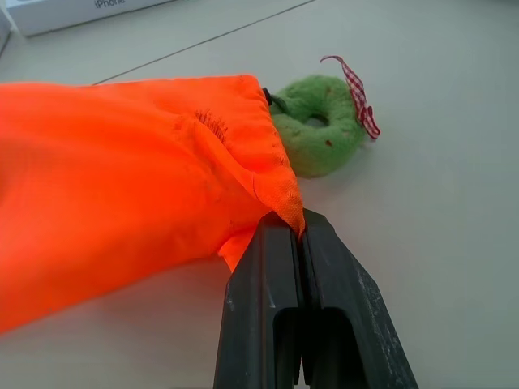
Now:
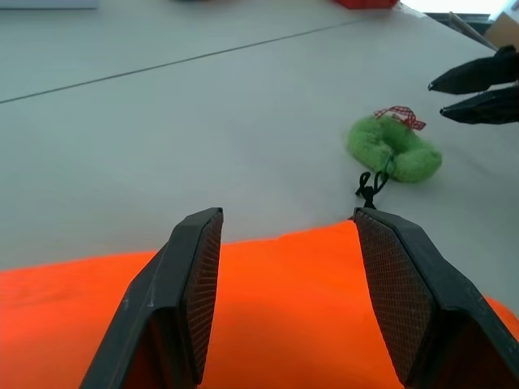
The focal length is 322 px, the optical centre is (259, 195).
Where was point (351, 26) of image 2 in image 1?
out of view
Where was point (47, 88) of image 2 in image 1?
[152, 59]
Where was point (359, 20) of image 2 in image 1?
out of view
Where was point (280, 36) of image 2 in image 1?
out of view
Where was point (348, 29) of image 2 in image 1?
out of view
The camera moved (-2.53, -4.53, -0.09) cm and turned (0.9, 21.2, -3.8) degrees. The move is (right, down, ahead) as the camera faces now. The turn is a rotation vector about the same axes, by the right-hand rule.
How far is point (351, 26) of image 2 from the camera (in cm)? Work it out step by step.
Match in image 1: out of view, so can't triangulate
Estimated depth ≈ 47.7 cm
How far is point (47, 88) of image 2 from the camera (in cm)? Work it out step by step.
Match in image 1: (152, 59)
Lens distortion: small
Without the rotation = (152, 59) rotated by (-0.9, -21.2, 3.8) degrees = (7, 23)
Shift in y = 23 − 88 = -65 px
Pixels from centre = 23 − 195 = -172 px
Depth = (focal length × move down − pixels from centre × move ahead) / shift = (322 × (-4.53) − (-172) × (-0.09)) / (-65) = (-1458.66 − 15.48) / (-65) = -1474.14 / (-65) = 22.7 cm
